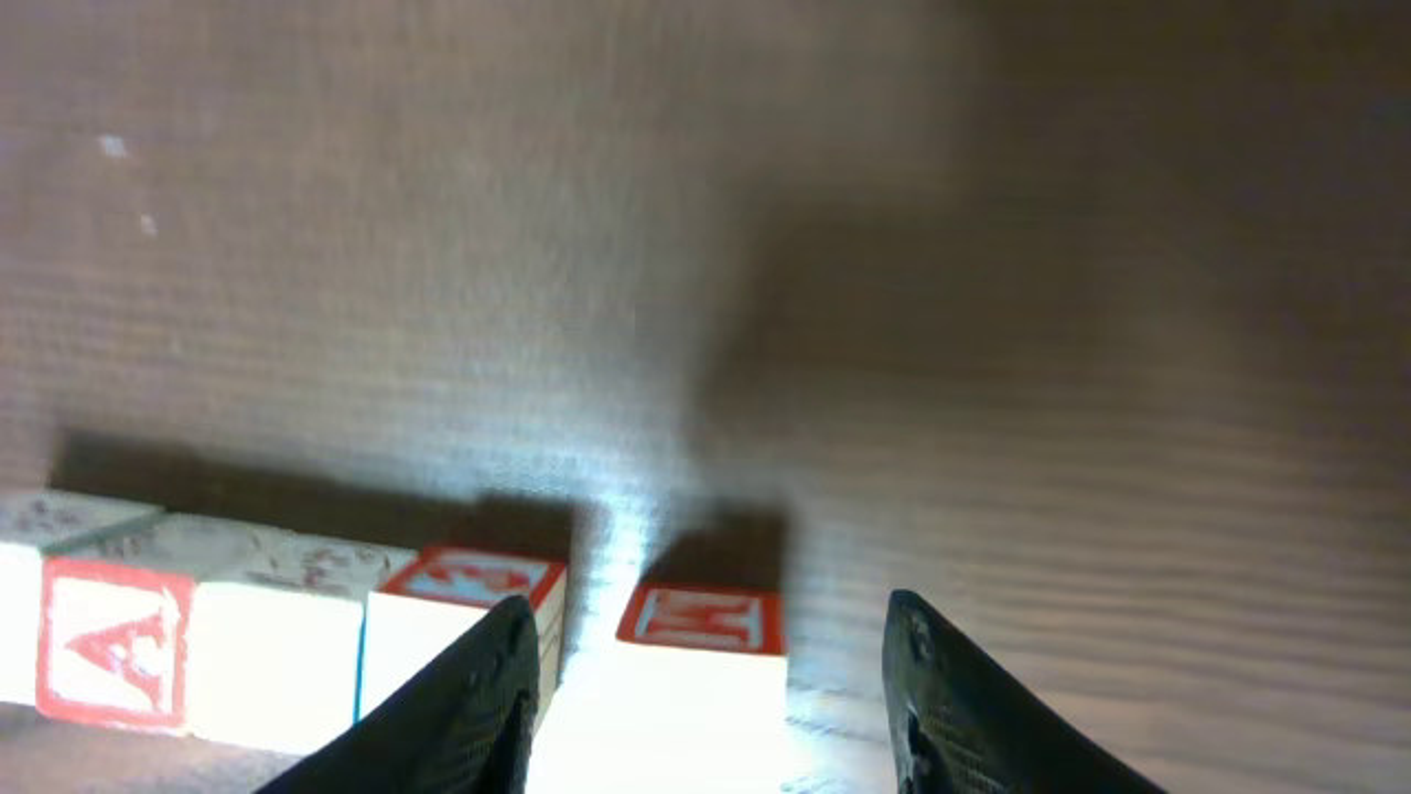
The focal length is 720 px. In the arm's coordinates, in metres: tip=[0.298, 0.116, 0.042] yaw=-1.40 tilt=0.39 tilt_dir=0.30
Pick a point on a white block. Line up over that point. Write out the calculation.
White block: pixel (51, 519)
Going straight down, the gripper lands at: (713, 550)
Error right in the image: about -0.134 m
Error up in the image: about 0.007 m
Image right, in the arm's axes = (cos(yaw), sin(yaw)) = (cos(-1.40), sin(-1.40)) = (0.170, -0.985)
Image up, in the arm's axes = (-sin(yaw), cos(yaw)) = (0.985, 0.170)
Move = error right * image right + error up * image up = -0.134 * (0.170, -0.985) + 0.007 * (0.985, 0.170) = (-0.016, 0.133) m
Goal = tip + move = (0.298, 0.116) + (-0.016, 0.133) = (0.282, 0.249) m
Length of the move = sqrt((-0.016)^2 + 0.133^2) = 0.134 m
Lined up before moving (within 0.02 m)? 0.134 >= 0.02, so no
